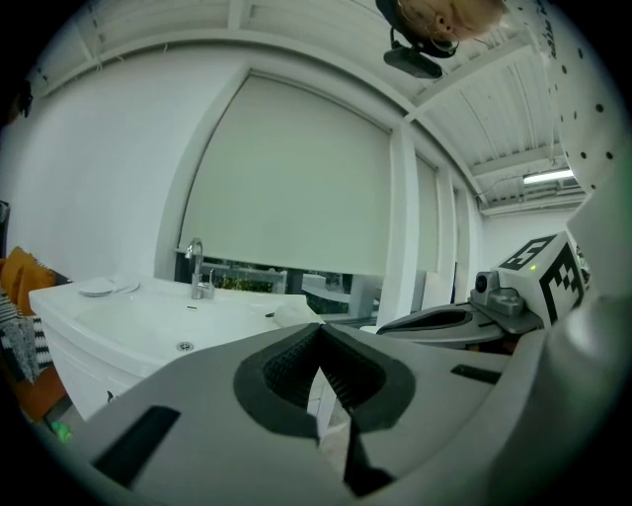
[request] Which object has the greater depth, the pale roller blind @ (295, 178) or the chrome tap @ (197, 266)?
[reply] pale roller blind
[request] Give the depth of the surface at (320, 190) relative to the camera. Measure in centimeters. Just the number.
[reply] 101.5
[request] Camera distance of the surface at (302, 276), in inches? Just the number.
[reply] 39.9
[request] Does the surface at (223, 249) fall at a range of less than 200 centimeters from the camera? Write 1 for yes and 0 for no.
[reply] 1
